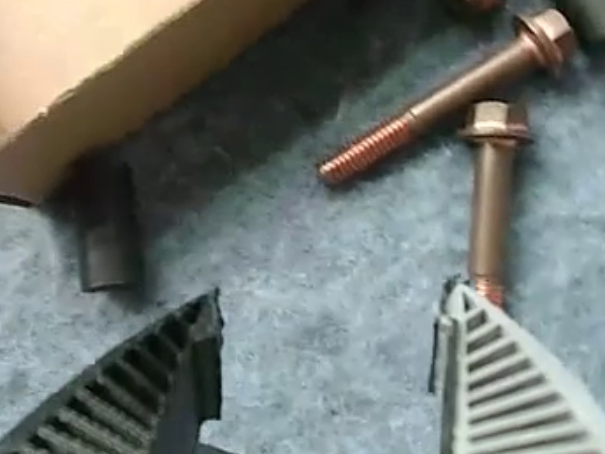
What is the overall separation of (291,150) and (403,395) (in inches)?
2.86

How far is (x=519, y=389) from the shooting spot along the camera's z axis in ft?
0.35

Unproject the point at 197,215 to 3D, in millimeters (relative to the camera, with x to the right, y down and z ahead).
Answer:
(-30, -3, 224)

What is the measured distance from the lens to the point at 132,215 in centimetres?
21.6

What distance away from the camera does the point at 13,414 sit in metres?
0.22

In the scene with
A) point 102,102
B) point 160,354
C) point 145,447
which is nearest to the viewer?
point 145,447

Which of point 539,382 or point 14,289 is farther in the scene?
point 14,289

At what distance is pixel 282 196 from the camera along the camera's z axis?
0.22m

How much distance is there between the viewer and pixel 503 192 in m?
0.21

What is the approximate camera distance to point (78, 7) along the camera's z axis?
0.759 feet

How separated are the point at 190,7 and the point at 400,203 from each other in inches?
3.08

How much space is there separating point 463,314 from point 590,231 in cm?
10.1

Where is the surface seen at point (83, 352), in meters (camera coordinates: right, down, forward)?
(-0.062, 0.036, 0.224)

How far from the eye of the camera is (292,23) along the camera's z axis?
0.23 metres

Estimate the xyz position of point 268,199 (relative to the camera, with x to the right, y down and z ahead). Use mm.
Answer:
(-10, -8, 222)

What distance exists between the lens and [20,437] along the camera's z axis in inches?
3.74

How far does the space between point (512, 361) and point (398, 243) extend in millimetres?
105

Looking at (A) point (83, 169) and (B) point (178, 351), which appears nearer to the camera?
(B) point (178, 351)

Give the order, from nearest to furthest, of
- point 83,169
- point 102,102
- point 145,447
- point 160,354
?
point 145,447 → point 160,354 → point 102,102 → point 83,169

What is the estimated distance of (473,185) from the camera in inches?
8.23

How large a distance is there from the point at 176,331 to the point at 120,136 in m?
0.11

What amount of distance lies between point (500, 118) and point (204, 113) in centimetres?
8.2

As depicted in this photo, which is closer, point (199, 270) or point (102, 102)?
point (102, 102)
